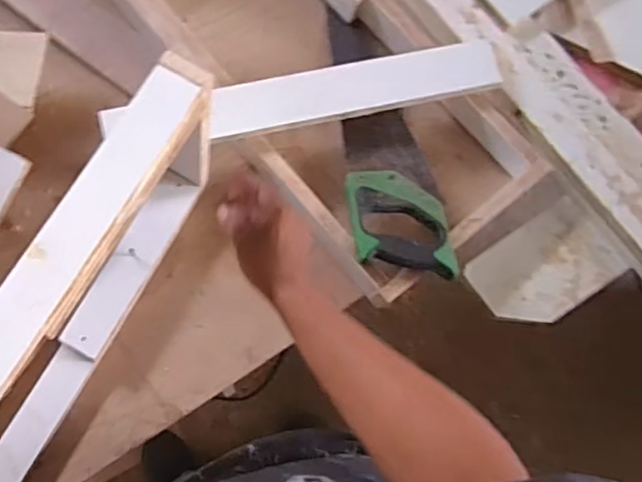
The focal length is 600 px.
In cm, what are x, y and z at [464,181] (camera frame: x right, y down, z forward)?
(17.6, -7.4, 83.5)

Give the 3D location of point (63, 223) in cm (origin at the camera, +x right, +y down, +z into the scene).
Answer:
(-21.7, -1.5, 46.9)

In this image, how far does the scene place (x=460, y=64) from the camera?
2.613 feet

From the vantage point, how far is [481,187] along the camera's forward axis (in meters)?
0.831

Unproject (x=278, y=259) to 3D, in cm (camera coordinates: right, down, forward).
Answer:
(-4.5, 1.8, 57.3)

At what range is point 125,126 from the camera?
0.501 m

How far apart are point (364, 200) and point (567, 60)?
1.200ft

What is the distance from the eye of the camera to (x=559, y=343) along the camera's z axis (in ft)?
4.868

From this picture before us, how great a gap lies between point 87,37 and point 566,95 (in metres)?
0.650

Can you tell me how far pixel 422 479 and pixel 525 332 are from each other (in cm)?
111.9

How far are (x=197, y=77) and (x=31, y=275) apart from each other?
0.226 meters

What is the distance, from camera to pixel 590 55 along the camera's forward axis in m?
0.910

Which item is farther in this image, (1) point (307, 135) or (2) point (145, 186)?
(1) point (307, 135)

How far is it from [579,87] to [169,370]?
25.86 inches

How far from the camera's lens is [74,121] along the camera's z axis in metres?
0.774

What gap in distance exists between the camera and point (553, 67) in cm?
89.9

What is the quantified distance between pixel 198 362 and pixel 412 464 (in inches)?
13.39

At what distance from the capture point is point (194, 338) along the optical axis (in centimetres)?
72.7

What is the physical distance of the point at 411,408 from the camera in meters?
0.483
